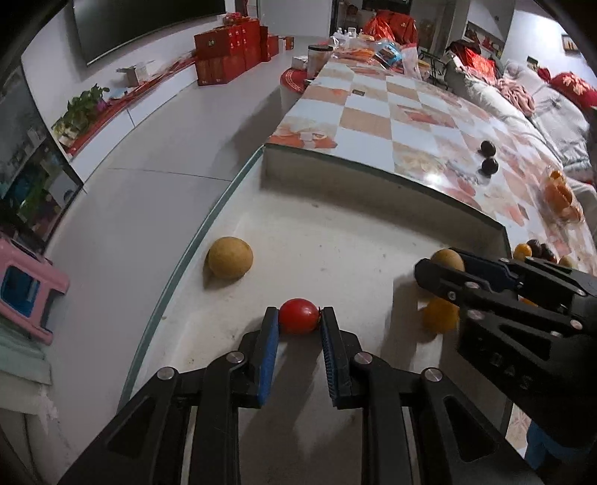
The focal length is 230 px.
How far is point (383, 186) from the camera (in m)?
0.16
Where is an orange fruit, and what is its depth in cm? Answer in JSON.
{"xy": [440, 315], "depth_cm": 11.4}
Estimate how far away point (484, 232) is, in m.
0.15
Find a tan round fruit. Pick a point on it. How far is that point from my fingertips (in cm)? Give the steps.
Where the fingertips would meet: at (300, 315), depth ≈ 13.1 cm
Tan round fruit: at (229, 258), depth ≈ 12.7 cm
Forward = object depth − fingertip depth = 12.7 − 13.1 = -0.4 cm
Right of the fingertips ≈ -4.0 cm
Down from the fingertips ≈ -3.3 cm
Total distance = √(forward² + right² + down²) = √((-0.4)² + (-4.0)² + (-3.3)²) = 5.2 cm
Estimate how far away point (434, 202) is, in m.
0.15
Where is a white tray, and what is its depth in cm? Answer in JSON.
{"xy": [335, 224], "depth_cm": 16.4}
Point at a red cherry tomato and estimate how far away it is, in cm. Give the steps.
Location: (300, 315)
Edge pixels: (278, 316), (319, 316)
Apparent size = 319 − 278 = 41 px
Actual size ≈ 2.1 cm
Depth = focal length × actual size / apparent size = 230 × 2.1 / 41 = 11.8 cm
